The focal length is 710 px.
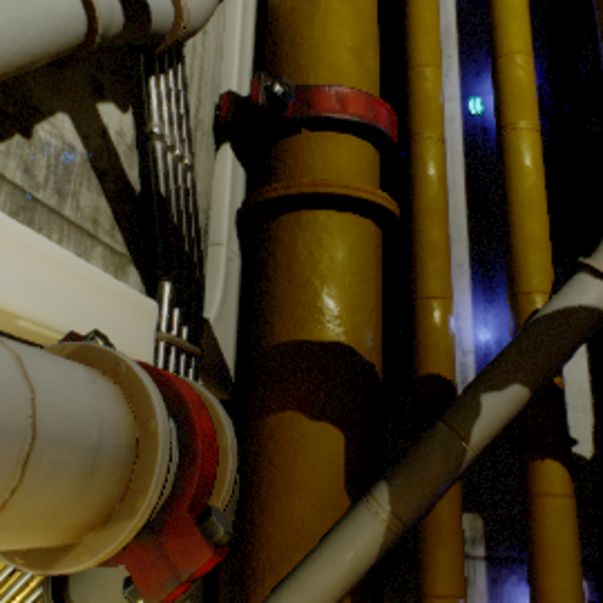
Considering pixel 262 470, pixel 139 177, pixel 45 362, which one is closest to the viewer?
pixel 45 362

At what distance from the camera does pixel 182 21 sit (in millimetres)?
2836

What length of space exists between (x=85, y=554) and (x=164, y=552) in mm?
287

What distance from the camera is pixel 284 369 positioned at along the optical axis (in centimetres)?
379

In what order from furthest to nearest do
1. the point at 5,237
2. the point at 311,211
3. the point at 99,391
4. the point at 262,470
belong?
1. the point at 311,211
2. the point at 262,470
3. the point at 5,237
4. the point at 99,391

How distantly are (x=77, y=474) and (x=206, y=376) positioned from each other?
1980mm

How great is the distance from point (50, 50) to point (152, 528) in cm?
147

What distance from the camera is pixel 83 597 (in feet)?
10.6

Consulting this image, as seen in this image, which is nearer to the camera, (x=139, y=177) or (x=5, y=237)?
(x=5, y=237)

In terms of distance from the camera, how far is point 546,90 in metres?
4.45

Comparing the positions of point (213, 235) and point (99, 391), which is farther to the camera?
point (213, 235)

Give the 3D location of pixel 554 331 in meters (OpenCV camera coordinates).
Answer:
(1.16, 0.13, 3.32)

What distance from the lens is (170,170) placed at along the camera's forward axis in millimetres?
3338

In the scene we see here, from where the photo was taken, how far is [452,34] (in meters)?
4.84

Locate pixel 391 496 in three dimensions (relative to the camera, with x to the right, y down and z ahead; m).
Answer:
(0.41, 0.87, 3.33)

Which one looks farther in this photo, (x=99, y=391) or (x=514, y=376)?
(x=514, y=376)

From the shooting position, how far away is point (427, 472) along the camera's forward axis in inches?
131

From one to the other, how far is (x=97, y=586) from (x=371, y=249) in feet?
7.17

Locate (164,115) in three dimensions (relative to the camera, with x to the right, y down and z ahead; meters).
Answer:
(-0.65, -0.89, 3.30)

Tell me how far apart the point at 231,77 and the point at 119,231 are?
1682 mm

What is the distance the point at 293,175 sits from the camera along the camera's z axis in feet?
13.4

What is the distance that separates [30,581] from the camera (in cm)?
406

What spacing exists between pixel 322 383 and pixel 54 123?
72.6 inches
